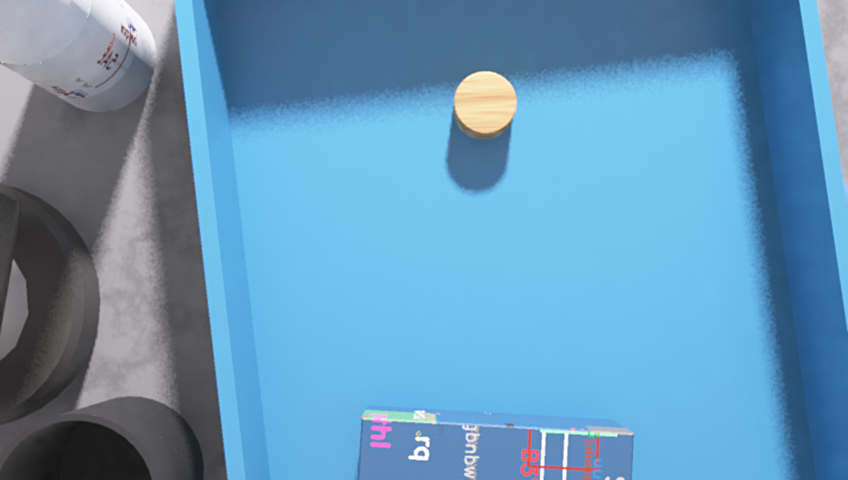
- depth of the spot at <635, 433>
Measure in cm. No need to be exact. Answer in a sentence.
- That's 57cm.
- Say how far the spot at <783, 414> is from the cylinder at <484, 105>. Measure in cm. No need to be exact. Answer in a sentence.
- They're about 23cm apart.
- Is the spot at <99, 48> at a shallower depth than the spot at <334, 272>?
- yes
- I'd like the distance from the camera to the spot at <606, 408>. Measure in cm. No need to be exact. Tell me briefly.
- Looks like 57cm.
